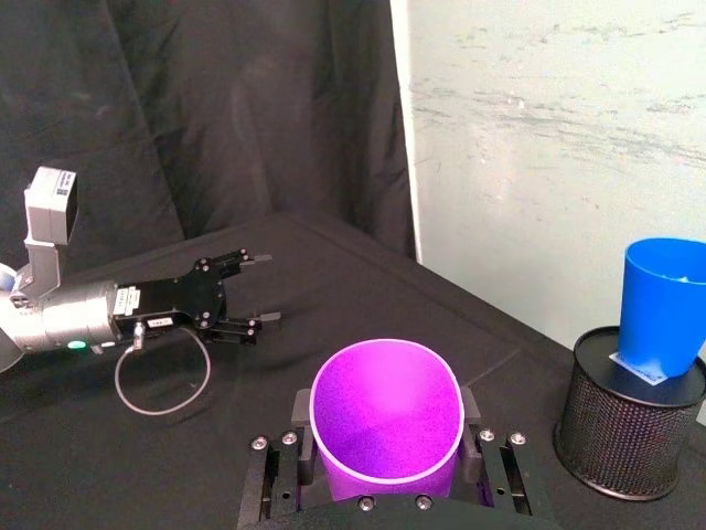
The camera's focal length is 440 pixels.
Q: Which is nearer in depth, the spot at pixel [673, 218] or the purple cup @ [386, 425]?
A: the purple cup @ [386, 425]
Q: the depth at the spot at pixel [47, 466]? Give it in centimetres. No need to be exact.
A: about 40 cm
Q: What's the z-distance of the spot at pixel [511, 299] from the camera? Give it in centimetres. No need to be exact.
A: about 90 cm
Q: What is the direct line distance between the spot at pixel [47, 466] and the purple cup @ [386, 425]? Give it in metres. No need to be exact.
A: about 0.39 m
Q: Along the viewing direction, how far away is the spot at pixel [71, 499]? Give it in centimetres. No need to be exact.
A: about 36 cm
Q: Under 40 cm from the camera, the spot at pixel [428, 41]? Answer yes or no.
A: no
